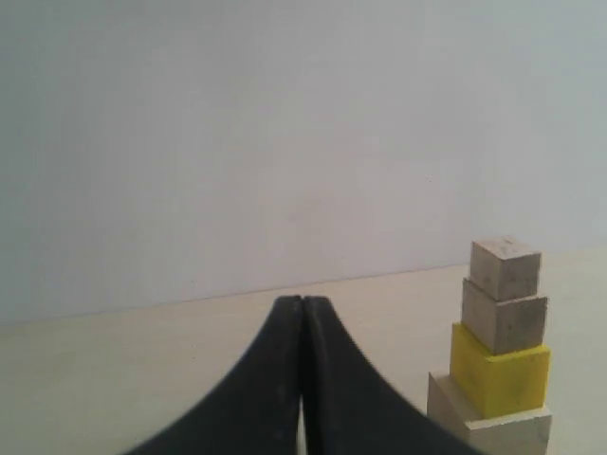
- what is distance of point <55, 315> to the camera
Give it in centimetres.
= 73.5
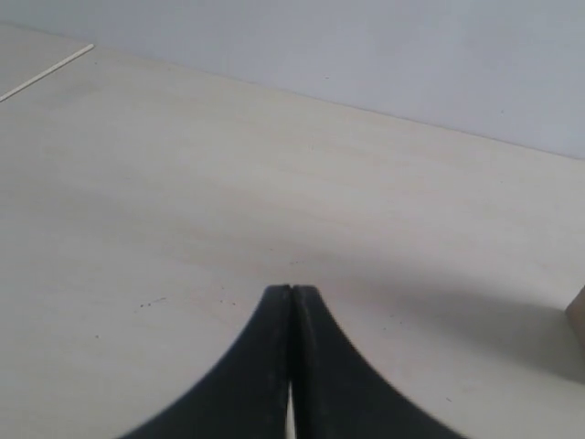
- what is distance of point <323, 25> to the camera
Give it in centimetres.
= 61.3
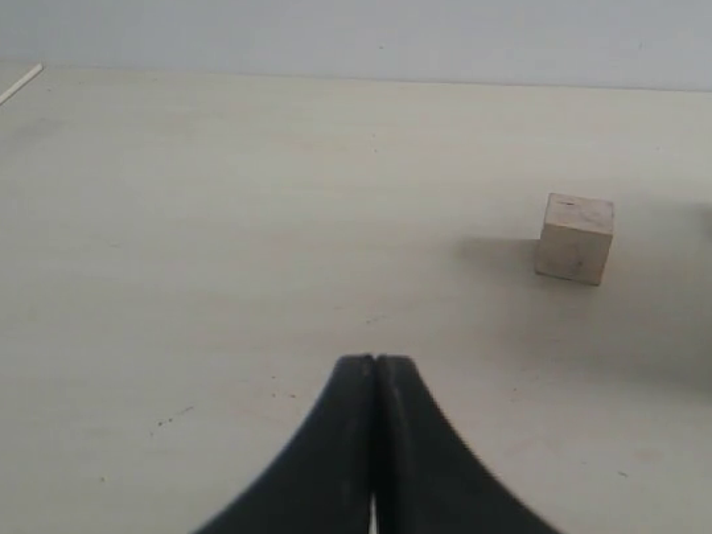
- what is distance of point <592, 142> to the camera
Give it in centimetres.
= 55.6
